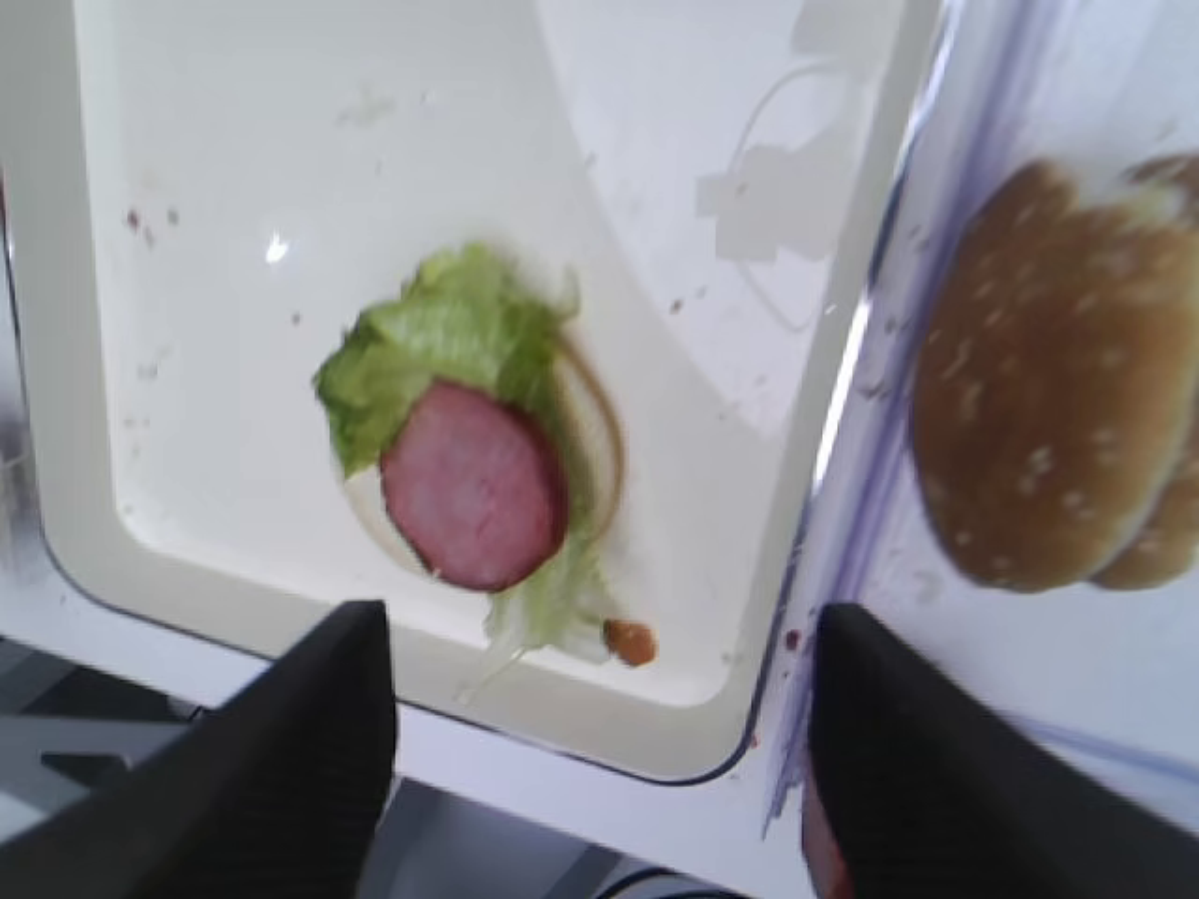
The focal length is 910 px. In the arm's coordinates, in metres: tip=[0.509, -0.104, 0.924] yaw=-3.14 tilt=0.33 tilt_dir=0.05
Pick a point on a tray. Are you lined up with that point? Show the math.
Tray: pixel (235, 173)
Going straight down, the gripper lands at: (778, 347)
Gap right in the image ≈ -0.164 m
Gap up in the image ≈ 0.038 m
Image right, in the arm's axes = (cos(yaw), sin(yaw)) = (cos(-3.14), sin(-3.14)) = (-1.000, -0.002)
Image up, in the arm's axes = (-sin(yaw), cos(yaw)) = (0.002, -1.000)
Move = gap right × image right + gap up × image up = -0.164 × (-1.000, -0.002) + 0.038 × (0.002, -1.000) = (0.164, -0.038) m
Target = tip + move = (0.509, -0.104) + (0.164, -0.038) = (0.673, -0.142) m
Length of the move = √(0.164² + (-0.038)²) = 0.168 m
Lined up (within 0.02 m)? 0.168 ≥ 0.02, so no
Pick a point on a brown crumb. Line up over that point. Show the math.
Brown crumb: pixel (626, 637)
Going straight down, the gripper lands at: (778, 347)
Gap right in the image ≈ -0.040 m
Gap up in the image ≈ -0.102 m
Image right, in the arm's axes = (cos(yaw), sin(yaw)) = (cos(-3.14), sin(-3.14)) = (-1.000, -0.002)
Image up, in the arm's axes = (-sin(yaw), cos(yaw)) = (0.002, -1.000)
Move = gap right × image right + gap up × image up = -0.040 × (-1.000, -0.002) + (-0.102) × (0.002, -1.000) = (0.040, 0.102) m
Target = tip + move = (0.509, -0.104) + (0.040, 0.102) = (0.549, -0.002) m
Length of the move = √(0.040² + 0.102²) = 0.110 m
Lined up to begin with (within 0.02 m)? 0.110 ≥ 0.02, so no
